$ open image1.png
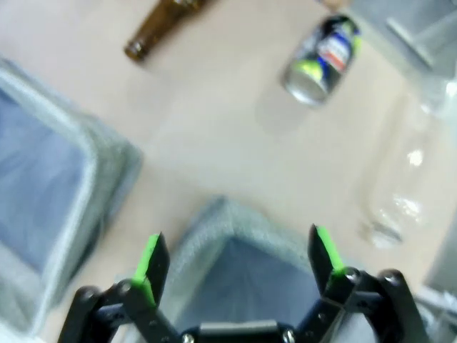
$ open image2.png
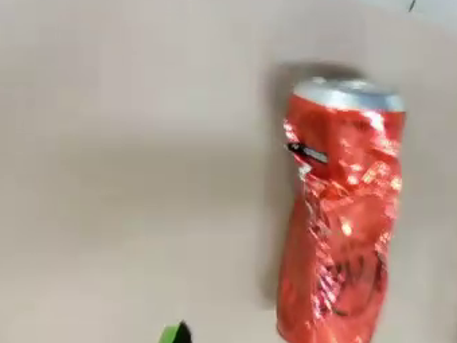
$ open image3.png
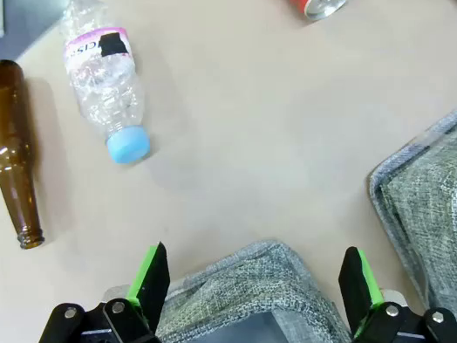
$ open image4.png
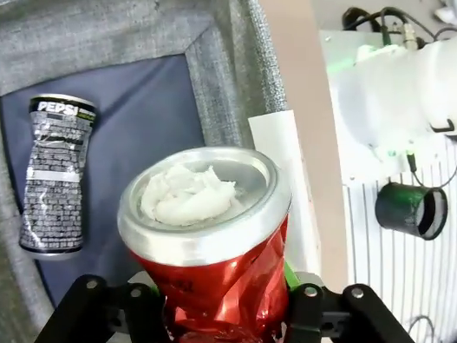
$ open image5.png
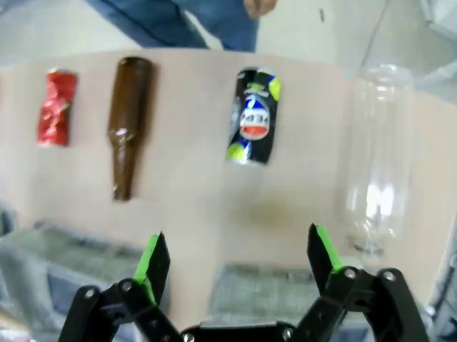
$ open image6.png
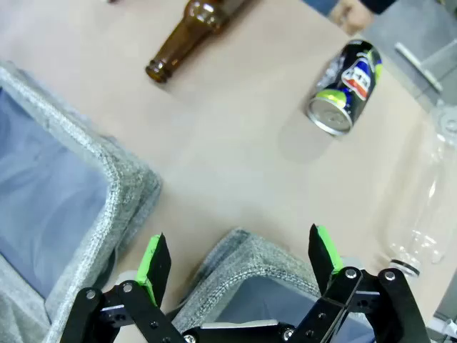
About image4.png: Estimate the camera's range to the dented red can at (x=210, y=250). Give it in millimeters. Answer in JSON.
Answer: {"value_mm": 67}
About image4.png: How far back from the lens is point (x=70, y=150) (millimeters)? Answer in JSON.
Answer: {"value_mm": 191}
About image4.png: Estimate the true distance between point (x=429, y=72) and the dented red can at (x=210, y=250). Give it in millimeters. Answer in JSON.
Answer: {"value_mm": 330}
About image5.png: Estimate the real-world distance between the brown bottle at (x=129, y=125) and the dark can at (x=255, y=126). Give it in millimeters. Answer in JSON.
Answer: {"value_mm": 159}
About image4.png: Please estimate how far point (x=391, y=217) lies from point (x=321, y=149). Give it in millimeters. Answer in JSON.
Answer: {"value_mm": 258}
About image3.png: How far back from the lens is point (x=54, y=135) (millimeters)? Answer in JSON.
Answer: {"value_mm": 281}
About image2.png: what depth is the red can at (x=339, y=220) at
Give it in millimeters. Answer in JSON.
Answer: {"value_mm": 203}
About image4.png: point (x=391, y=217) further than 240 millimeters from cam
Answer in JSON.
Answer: {"value": true}
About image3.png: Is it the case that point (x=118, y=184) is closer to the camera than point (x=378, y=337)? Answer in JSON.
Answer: {"value": false}
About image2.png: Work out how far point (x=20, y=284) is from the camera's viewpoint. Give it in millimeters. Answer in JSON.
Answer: {"value_mm": 211}
